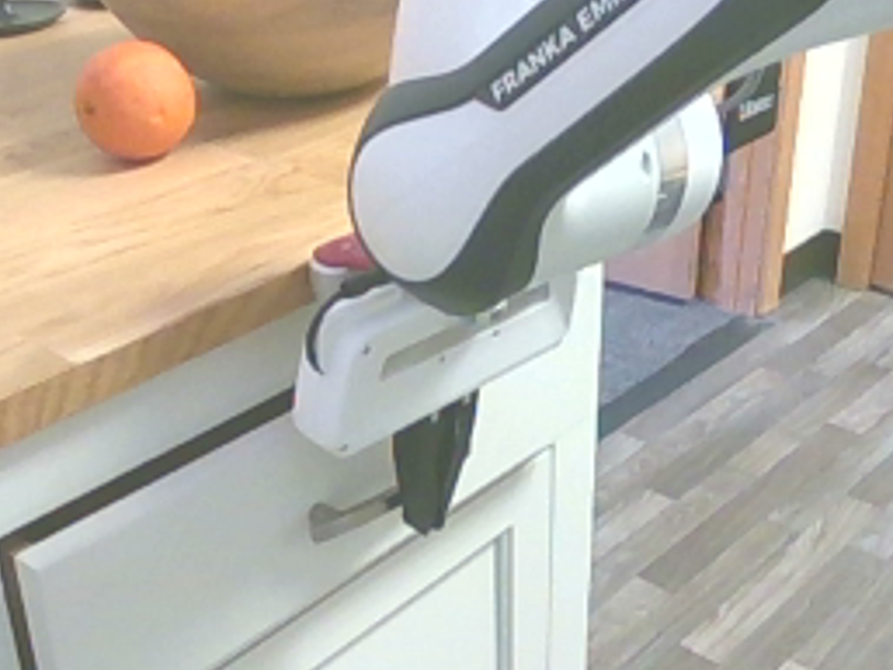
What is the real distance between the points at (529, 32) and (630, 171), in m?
0.095
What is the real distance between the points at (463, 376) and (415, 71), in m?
0.185
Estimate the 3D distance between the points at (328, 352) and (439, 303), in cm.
12.4
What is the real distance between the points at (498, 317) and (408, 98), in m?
0.228
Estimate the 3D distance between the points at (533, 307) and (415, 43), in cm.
19.4
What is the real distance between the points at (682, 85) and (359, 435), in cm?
30.1
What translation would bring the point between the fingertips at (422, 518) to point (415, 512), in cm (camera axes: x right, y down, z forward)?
-0.4, -0.6, -1.3
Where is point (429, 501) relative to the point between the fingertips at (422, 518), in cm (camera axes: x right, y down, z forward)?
0.5, -1.3, -2.5
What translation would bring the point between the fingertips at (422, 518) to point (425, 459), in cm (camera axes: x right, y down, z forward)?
0.3, -3.9, -4.7
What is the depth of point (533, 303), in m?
0.782
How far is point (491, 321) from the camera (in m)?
0.758
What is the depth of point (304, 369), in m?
0.693
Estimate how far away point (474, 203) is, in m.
0.530
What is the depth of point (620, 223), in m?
0.581
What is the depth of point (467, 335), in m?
0.745
